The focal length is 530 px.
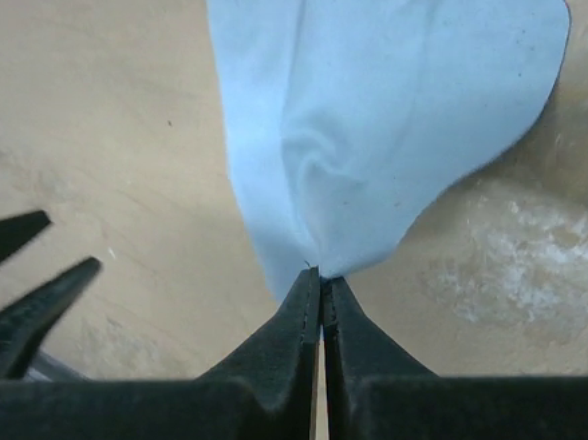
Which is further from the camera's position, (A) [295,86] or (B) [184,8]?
(B) [184,8]

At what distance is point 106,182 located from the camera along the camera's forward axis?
314 mm

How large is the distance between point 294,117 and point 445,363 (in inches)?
4.47

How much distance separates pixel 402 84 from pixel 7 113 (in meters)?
0.296

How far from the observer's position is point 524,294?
0.174m

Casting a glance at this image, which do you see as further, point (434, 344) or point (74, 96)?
point (74, 96)

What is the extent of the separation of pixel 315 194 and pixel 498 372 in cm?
9.7

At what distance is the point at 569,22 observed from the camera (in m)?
0.136

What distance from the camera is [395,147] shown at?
16.9 cm

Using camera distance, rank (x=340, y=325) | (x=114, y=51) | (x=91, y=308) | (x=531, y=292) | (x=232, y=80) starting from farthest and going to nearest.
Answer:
(x=91, y=308), (x=114, y=51), (x=232, y=80), (x=531, y=292), (x=340, y=325)

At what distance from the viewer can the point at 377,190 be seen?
178mm

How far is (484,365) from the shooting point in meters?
0.195

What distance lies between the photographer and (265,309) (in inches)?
10.45

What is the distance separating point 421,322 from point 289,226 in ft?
0.215

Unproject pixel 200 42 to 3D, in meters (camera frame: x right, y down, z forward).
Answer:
(-0.039, -0.075, 0.225)

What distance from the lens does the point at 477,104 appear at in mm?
153

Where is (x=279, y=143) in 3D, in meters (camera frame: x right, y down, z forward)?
(-0.005, -0.029, 0.204)

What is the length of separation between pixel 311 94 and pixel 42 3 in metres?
0.185

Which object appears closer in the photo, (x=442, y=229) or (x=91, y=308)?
(x=442, y=229)

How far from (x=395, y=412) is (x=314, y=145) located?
159mm

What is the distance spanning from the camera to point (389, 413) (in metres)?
0.034

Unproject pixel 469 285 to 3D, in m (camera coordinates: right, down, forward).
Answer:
(0.064, 0.024, 0.186)

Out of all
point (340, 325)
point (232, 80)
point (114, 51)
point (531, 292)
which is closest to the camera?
point (340, 325)
